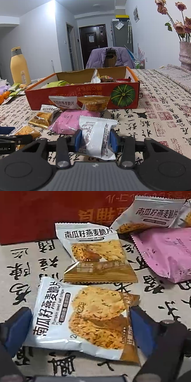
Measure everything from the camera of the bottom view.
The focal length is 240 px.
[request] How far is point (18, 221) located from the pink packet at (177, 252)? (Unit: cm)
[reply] 15.8 cm
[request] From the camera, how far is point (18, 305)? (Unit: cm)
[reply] 17.9 cm
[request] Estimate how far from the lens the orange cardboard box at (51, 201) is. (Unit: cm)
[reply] 21.6 cm
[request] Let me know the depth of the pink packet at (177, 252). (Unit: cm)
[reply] 20.5 cm
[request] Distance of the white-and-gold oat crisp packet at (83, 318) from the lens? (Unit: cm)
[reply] 15.0 cm
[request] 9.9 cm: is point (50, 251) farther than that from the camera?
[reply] yep
